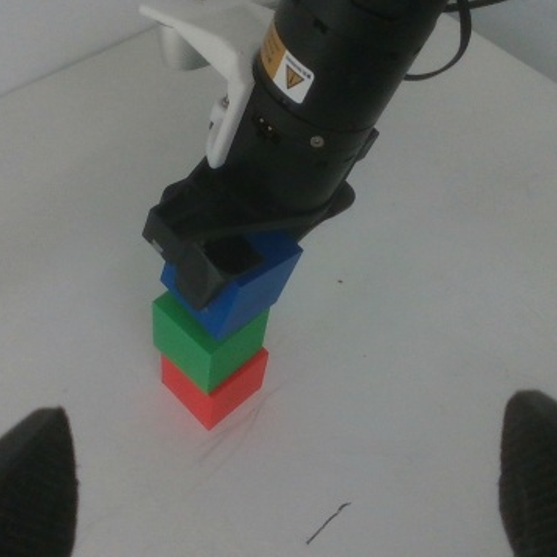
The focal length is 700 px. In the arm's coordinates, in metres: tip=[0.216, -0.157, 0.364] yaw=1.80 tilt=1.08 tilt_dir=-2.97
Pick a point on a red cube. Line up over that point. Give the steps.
Red cube: pixel (225, 400)
Going straight down, the gripper lands: below the image
Offset right in the image ≈ -0.011 m
Offset up in the image ≈ 0.187 m
Image right, in the arm's axes = (cos(yaw), sin(yaw)) = (cos(1.80), sin(1.80)) = (-0.227, 0.974)
Image up, in the arm's axes = (-sin(yaw), cos(yaw)) = (-0.974, -0.227)
Move = offset right · image right + offset up · image up = -0.011 · (-0.227, 0.974) + 0.187 · (-0.974, -0.227) = (-0.180, -0.053) m
Goal = tip + move = (0.216, -0.157) + (-0.180, -0.053) = (0.036, -0.210) m
Distance to move = √((-0.180)² + (-0.053)²) = 0.188 m
Already lined up (within 0.02 m)? 0.188 ≥ 0.02, so no
